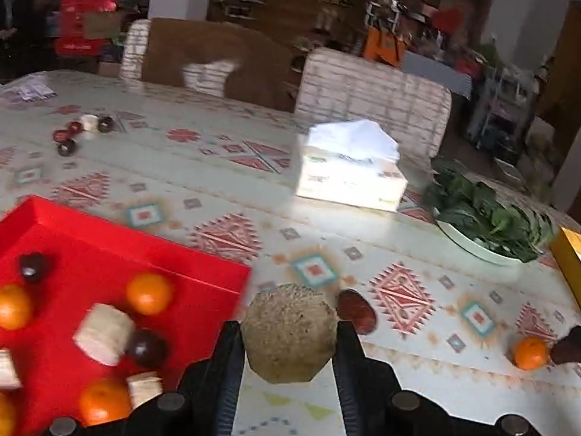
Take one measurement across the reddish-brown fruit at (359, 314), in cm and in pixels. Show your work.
Actual size: about 4.5 cm
Opposite edges: (338, 293), (375, 330)
Apparent size = sqrt((375 - 338)^2 + (330 - 293)^2) = 52 px
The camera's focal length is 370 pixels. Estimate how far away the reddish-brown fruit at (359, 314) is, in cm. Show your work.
Distance from the camera = focal length * actual size / apparent size = 370 * 4.5 / 52 = 32.0 cm
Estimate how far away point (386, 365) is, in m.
0.09
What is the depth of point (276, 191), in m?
0.46
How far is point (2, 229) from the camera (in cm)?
26.0
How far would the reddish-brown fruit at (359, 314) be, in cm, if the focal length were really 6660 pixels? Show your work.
Distance from the camera = focal length * actual size / apparent size = 6660 * 4.5 / 52 = 576.3 cm
